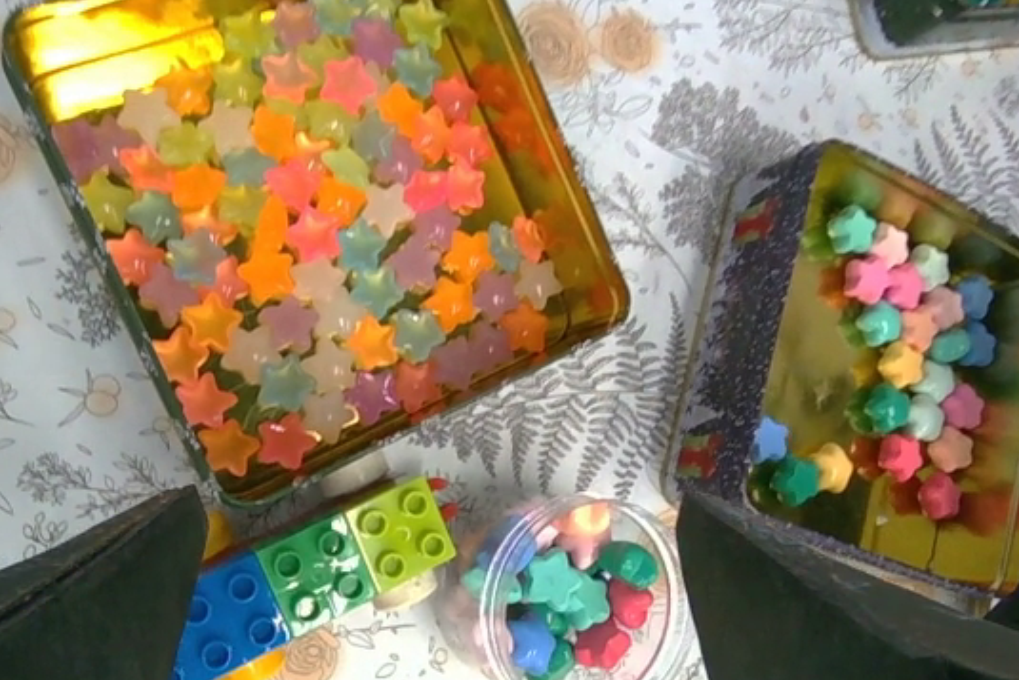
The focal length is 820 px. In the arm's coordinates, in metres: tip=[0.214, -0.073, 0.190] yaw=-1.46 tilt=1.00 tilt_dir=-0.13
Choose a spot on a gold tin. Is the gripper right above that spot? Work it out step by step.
Gold tin: pixel (781, 256)
Going straight down, the gripper lands at: (300, 495)
Offset right in the picture ≈ 0.200 m
Offset up in the picture ≈ 0.098 m
Picture right, in the arm's axes = (cos(yaw), sin(yaw)) = (cos(-1.46), sin(-1.46)) = (0.111, -0.994)
Picture up, in the arm's axes = (-sin(yaw), cos(yaw)) = (0.994, 0.111)
Move = offset right · picture right + offset up · picture up = 0.200 · (0.111, -0.994) + 0.098 · (0.994, 0.111) = (0.120, -0.188) m
New position = tip + move = (0.214, -0.073) + (0.120, -0.188) = (0.334, -0.261) m
Distance to move = √(0.120² + (-0.188)²) = 0.223 m
Lined up (within 0.02 m)? 0.223 ≥ 0.02, so no
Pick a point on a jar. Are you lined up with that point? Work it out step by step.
Jar: pixel (551, 528)
Going straight down, the gripper lands at: (300, 495)
Offset right in the picture ≈ 0.099 m
Offset up in the picture ≈ -0.014 m
Picture right, in the arm's axes = (cos(yaw), sin(yaw)) = (cos(-1.46), sin(-1.46)) = (0.111, -0.994)
Picture up, in the arm's axes = (-sin(yaw), cos(yaw)) = (0.994, 0.111)
Move = offset right · picture right + offset up · picture up = 0.099 · (0.111, -0.994) + (-0.014) · (0.994, 0.111) = (-0.003, -0.100) m
New position = tip + move = (0.214, -0.073) + (-0.003, -0.100) = (0.211, -0.173) m
Distance to move = √((-0.003)² + (-0.100)²) = 0.100 m
Lined up (within 0.02 m)? 0.100 ≥ 0.02, so no
